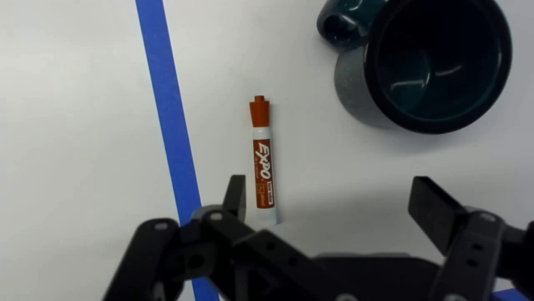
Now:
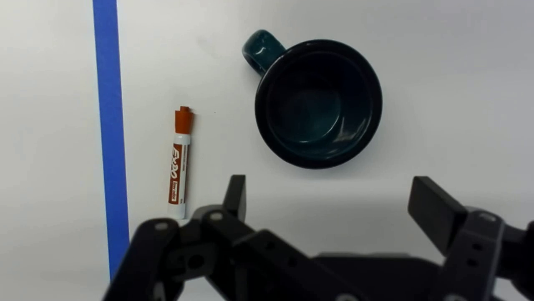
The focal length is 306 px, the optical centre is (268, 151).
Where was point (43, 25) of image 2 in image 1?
[82, 31]
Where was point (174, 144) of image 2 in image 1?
[255, 140]
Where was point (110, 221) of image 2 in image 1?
hidden
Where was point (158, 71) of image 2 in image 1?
[219, 61]
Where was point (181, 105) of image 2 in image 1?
[255, 95]
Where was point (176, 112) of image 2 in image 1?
[250, 103]
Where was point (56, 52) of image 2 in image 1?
[100, 60]
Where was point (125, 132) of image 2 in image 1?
[191, 139]
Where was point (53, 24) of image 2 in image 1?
[92, 28]
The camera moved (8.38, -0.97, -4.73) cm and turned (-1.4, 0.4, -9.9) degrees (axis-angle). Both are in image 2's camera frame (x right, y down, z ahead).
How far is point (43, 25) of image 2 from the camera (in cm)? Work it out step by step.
In image 1: (82, 31)
Lens distortion: small
Without the rotation = (82, 31) rotated by (1.4, -0.4, 9.9) degrees = (101, -9)
Shift in x = 101 − 43 = 58 px
Pixels from centre = 101 − 268 = -167 px
Depth = (focal length × move right − pixels from centre × move ahead) / shift = (306 × 8.38 − (-167) × (-4.73)) / 58 = (2564.28 − 789.91) / 58 = 1774.37 / 58 = 30.6 cm
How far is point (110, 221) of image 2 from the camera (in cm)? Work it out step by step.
In image 1: hidden, so can't triangulate
Depth ≈ 33.7 cm
